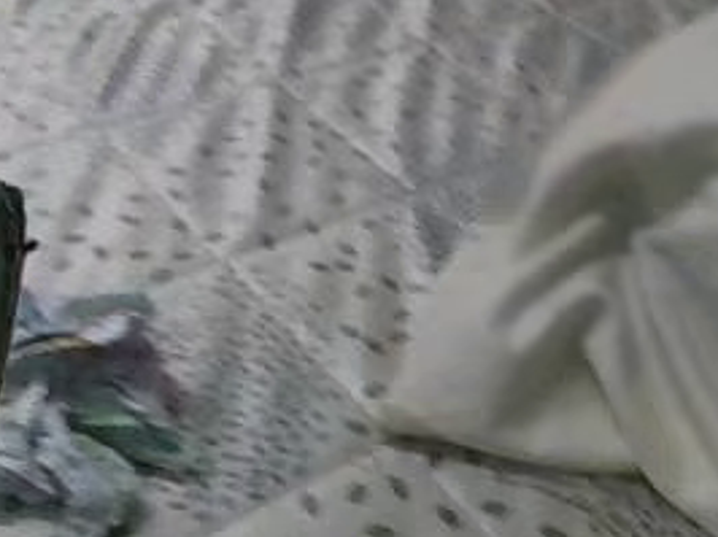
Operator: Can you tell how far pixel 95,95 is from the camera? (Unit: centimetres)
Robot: 48.2 cm.
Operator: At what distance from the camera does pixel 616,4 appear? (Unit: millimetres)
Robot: 633 mm.
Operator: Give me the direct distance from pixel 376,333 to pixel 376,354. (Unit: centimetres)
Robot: 1.1 cm.
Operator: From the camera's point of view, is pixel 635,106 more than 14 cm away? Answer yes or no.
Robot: Yes.
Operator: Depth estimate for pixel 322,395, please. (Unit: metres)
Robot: 0.369 m.
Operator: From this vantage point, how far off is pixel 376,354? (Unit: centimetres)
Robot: 38.7 cm.
